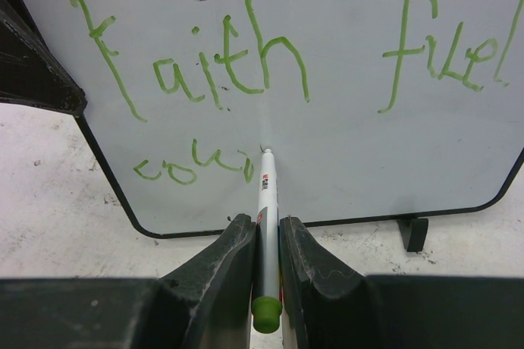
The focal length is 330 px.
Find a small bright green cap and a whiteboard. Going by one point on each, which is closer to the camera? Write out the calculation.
Small bright green cap: at (265, 305), depth ≈ 9.6 cm
Whiteboard: at (390, 92), depth ≈ 19.5 cm
Comparison: 9.6 < 19.5
Closer to the camera: small bright green cap
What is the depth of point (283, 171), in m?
0.231
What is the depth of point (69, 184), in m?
0.315
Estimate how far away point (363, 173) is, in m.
0.236
